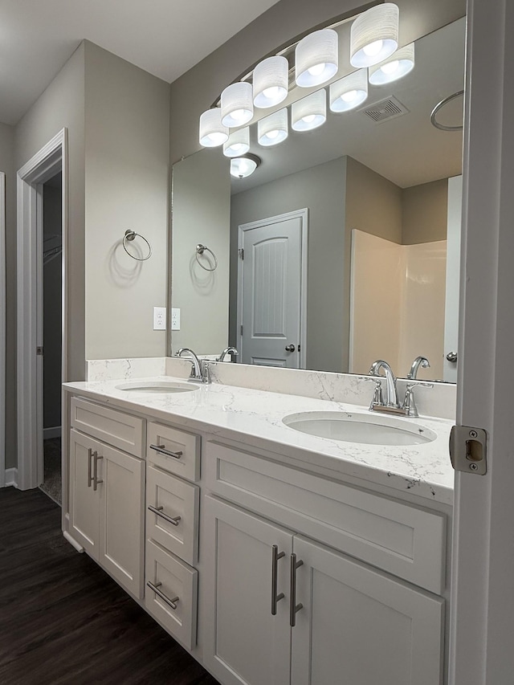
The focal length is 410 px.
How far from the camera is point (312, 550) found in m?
0.93

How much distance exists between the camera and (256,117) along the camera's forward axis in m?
1.91

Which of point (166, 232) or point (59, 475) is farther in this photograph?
point (59, 475)

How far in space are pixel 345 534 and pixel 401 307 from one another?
0.81 m

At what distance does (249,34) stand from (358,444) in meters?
1.94

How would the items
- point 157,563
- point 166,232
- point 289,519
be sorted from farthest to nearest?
point 166,232 → point 157,563 → point 289,519

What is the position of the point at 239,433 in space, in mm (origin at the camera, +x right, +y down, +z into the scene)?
(-45, 238, 1085)

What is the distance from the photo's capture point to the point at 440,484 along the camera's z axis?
0.73 metres

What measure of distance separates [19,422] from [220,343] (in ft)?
5.47

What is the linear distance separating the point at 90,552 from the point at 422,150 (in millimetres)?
2075

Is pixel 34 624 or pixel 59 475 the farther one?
pixel 59 475

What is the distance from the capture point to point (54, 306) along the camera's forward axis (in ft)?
14.4

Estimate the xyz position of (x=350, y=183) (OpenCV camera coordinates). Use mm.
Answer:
(359, -610, 1584)

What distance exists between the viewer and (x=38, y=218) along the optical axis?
112 inches

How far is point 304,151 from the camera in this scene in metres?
1.73

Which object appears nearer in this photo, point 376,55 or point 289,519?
point 289,519

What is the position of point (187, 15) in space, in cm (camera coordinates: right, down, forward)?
(-31, -148, 187)

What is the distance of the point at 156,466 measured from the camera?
143cm

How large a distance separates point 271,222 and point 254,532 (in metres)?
1.31

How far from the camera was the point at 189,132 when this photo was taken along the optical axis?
2264 millimetres

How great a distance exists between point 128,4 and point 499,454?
88.7 inches

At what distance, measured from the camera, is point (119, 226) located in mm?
2186

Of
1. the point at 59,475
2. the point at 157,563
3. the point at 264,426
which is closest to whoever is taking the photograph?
the point at 264,426
